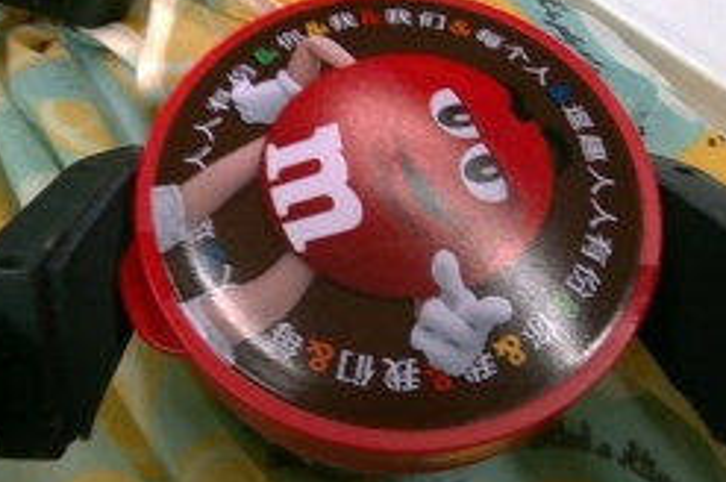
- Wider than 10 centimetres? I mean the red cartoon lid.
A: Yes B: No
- B
